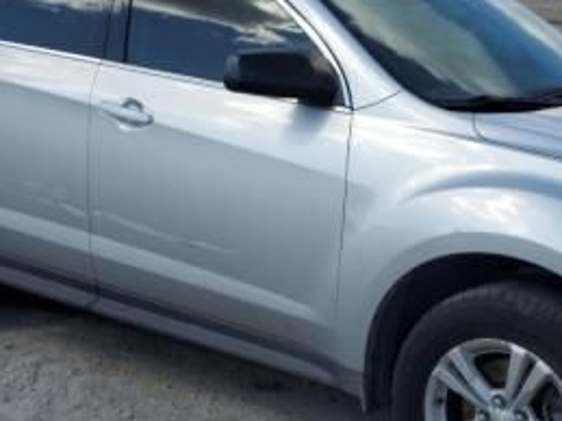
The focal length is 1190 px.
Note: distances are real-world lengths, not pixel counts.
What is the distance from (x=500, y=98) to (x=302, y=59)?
2.25ft

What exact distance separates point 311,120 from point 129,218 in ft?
2.87

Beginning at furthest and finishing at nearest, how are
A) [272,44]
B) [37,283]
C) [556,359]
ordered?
[37,283]
[272,44]
[556,359]

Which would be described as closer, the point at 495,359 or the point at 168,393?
the point at 495,359

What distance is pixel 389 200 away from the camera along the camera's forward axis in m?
3.61

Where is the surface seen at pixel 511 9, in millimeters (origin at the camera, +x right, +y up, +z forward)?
(929, 812, 4747)

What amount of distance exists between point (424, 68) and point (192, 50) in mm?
868

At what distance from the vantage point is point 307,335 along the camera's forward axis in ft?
12.7

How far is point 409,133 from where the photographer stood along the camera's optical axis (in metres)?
3.62

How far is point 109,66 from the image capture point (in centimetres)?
444

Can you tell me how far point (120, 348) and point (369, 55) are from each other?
6.45 ft

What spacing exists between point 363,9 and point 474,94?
0.50m

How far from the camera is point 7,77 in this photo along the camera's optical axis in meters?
4.75

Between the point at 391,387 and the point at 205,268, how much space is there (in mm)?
789

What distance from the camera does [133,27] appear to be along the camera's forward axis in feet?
14.6

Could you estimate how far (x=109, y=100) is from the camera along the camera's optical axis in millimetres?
4361

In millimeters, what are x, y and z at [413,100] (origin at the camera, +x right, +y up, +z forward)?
(413, 342, 3691)

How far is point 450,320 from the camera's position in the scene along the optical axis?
3.47 metres

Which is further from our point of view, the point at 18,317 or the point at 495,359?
the point at 18,317

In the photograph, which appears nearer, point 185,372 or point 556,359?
point 556,359

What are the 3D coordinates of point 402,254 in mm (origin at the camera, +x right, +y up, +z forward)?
(366, -134, 3563)

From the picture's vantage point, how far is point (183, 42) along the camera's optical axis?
14.1 ft

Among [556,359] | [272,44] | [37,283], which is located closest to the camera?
[556,359]
